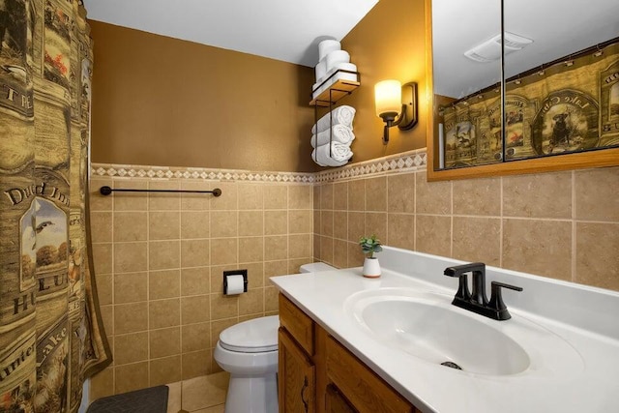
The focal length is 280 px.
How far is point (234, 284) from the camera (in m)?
1.85
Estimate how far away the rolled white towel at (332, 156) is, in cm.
161.3
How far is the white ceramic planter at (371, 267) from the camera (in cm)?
118.1
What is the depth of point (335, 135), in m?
1.60
